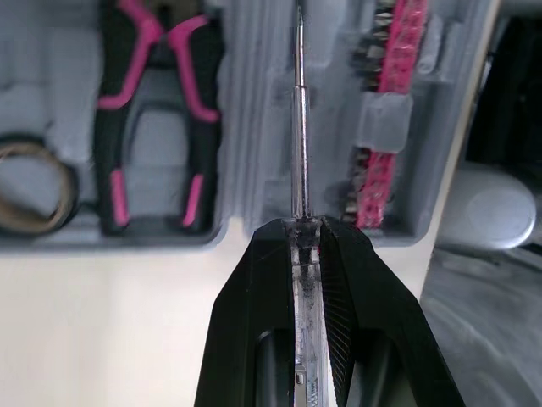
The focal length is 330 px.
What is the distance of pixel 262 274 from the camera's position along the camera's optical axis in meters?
0.067

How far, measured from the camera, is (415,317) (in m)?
0.059

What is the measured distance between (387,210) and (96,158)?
0.165 metres

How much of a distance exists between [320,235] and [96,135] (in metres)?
0.112

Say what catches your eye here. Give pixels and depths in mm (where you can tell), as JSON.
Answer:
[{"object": "pliers", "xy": [201, 127], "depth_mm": 157}, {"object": "clear-handled screwdriver", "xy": [299, 153]}]

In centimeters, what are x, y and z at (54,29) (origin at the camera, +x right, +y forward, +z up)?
(-8.8, 13.4, 7.0)

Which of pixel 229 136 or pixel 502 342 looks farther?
pixel 502 342

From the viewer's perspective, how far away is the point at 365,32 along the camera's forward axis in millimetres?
168

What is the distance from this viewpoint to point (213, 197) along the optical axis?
169mm

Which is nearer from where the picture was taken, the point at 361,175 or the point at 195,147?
the point at 195,147

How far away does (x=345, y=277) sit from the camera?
0.216ft

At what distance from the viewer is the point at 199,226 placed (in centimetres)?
17.1

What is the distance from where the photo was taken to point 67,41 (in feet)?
0.445

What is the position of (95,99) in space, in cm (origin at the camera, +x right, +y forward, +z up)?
(-7.5, 14.1, 4.4)

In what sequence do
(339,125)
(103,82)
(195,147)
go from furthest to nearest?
1. (339,125)
2. (195,147)
3. (103,82)

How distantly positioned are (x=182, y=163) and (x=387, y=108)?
0.112 m

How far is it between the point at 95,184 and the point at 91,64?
2.04 inches

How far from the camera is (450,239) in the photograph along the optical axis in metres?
0.356
